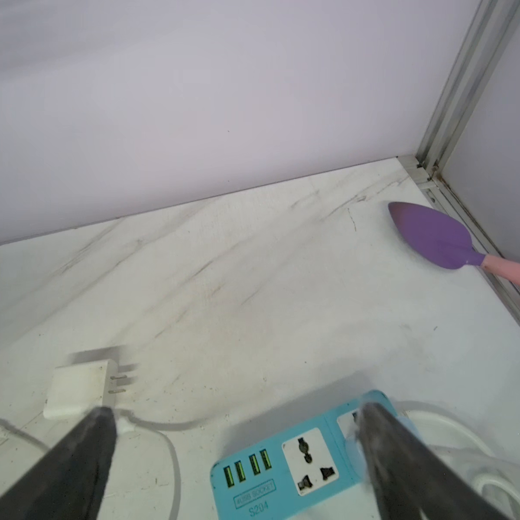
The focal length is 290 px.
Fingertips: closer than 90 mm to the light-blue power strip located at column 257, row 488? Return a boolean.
false
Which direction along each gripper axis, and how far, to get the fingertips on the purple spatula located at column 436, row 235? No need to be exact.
right 24 cm, down 5 cm, forward 26 cm
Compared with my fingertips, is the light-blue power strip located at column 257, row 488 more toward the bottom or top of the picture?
bottom
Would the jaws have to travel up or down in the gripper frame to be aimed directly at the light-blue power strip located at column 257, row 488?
down
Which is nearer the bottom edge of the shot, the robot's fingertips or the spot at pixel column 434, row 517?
the spot at pixel column 434, row 517
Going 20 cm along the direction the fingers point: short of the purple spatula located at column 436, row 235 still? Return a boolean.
true
